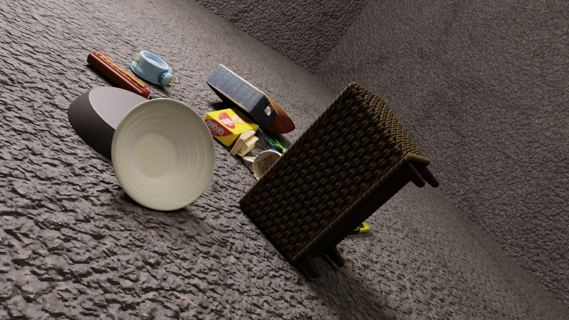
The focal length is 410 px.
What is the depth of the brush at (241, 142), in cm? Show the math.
Opposite edges: (250, 130), (234, 155)
Physical size parallel to the image plane: about 7.5 cm
Size in the image = sqrt((250 - 234)^2 + (155 - 130)^2) = 30 px
Distance from the camera = focal length * physical size / size in the image = 410 * 7.5 / 30 = 102.5 cm
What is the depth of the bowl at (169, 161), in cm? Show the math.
Opposite edges: (162, 98), (162, 211)
Physical size parallel to the image plane: about 18.2 cm
Size in the image = 211 - 98 = 113 px
Distance from the camera = focal length * physical size / size in the image = 410 * 18.2 / 113 = 66.0 cm
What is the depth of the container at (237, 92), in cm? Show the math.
Opposite edges: (211, 73), (274, 119)
Physical size parallel to the image plane: about 23.0 cm
Size in the image = sqrt((274 - 211)^2 + (119 - 73)^2) = 78 px
Distance from the camera = focal length * physical size / size in the image = 410 * 23.0 / 78 = 120.9 cm
